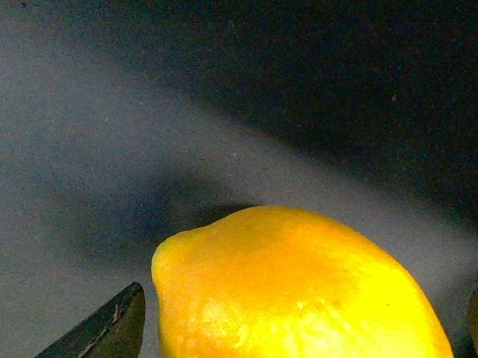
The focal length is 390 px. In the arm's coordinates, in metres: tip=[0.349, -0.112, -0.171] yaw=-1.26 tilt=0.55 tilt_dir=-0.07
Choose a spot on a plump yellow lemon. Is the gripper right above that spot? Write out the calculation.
Plump yellow lemon: at (303, 316)
Where the gripper would land: (304, 299)
Offset right in the picture ≈ -0.008 m
Offset up in the picture ≈ 0.002 m
Picture right, in the arm's axes = (cos(yaw), sin(yaw)) = (cos(-1.26), sin(-1.26)) = (0.306, -0.952)
Picture up, in the arm's axes = (-sin(yaw), cos(yaw)) = (0.952, 0.306)
Move = offset right * picture right + offset up * picture up = -0.008 * (0.306, -0.952) + 0.002 * (0.952, 0.306) = (-0.001, 0.008) m
Target = tip + move = (0.349, -0.112) + (-0.001, 0.008) = (0.348, -0.104) m
Length of the move = sqrt((-0.001)^2 + 0.008^2) = 0.008 m
Lined up (within 0.02 m)? 0.008 < 0.02, so yes
